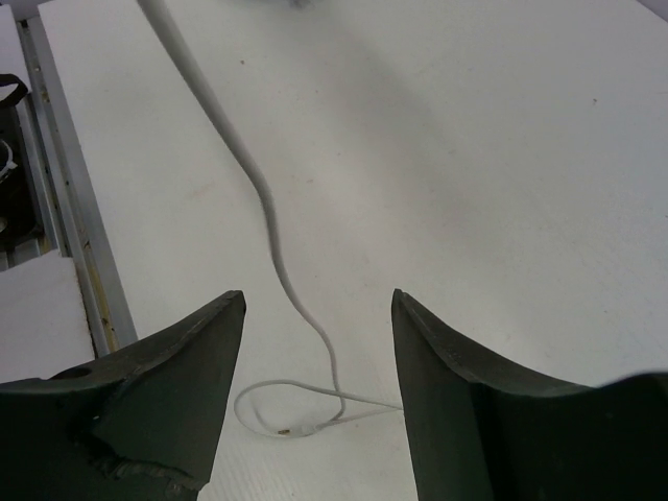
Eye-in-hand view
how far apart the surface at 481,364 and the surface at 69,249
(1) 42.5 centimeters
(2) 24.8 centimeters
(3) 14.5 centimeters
1
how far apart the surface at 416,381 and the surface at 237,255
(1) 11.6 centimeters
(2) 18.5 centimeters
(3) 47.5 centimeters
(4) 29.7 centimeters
4
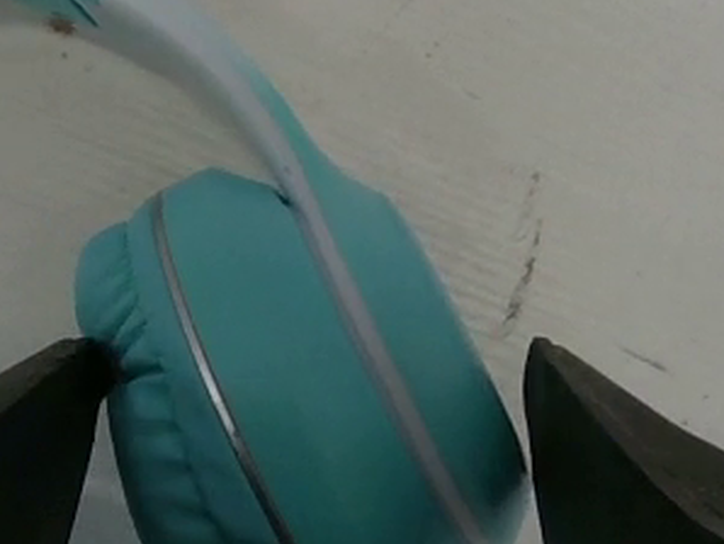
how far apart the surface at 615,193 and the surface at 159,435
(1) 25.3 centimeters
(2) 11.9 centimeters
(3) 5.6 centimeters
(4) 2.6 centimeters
2
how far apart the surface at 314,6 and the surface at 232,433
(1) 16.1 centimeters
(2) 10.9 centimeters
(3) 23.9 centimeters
2
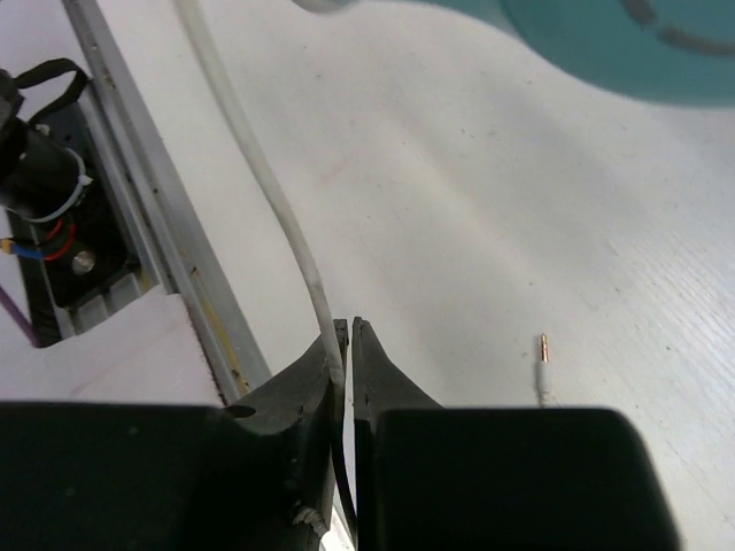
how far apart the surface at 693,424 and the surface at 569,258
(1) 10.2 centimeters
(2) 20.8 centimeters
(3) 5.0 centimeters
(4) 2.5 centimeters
1
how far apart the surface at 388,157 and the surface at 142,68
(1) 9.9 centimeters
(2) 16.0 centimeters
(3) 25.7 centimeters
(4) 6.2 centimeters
3
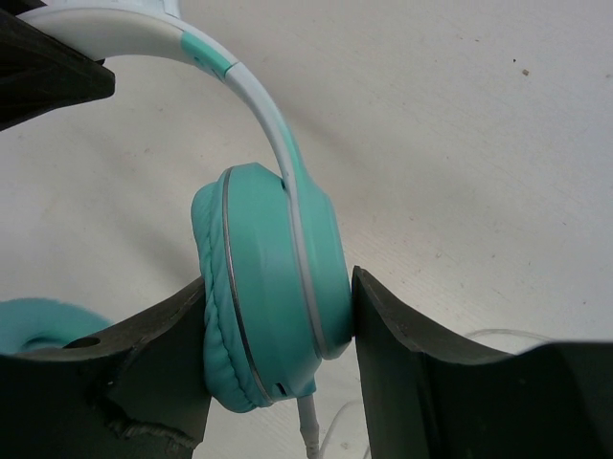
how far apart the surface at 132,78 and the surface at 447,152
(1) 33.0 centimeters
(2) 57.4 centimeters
1
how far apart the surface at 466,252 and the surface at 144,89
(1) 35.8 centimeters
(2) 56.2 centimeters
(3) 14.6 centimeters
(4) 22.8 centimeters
1
